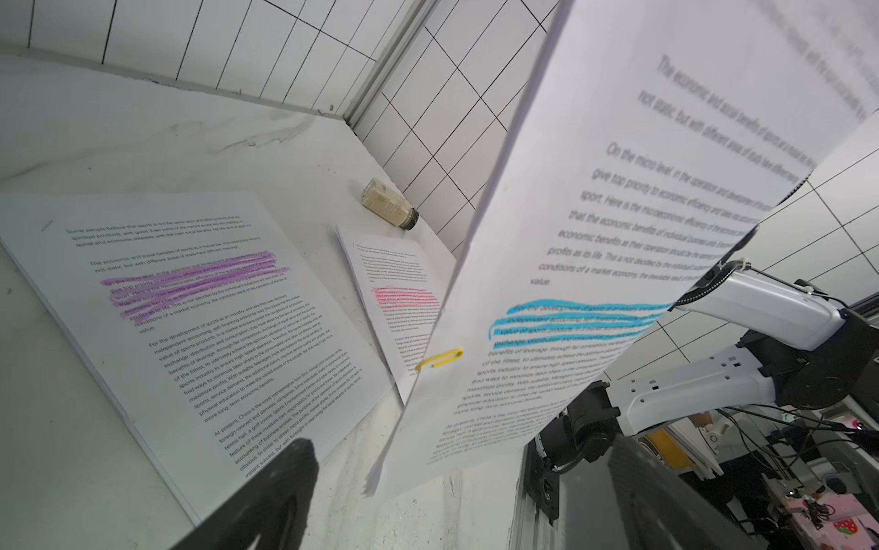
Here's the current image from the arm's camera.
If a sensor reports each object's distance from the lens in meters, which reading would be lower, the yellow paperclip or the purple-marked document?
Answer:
the yellow paperclip
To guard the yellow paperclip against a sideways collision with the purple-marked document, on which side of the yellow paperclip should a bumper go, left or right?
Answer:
left
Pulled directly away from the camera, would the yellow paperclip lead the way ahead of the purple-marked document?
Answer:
no
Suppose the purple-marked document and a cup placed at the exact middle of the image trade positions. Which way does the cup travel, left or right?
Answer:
left
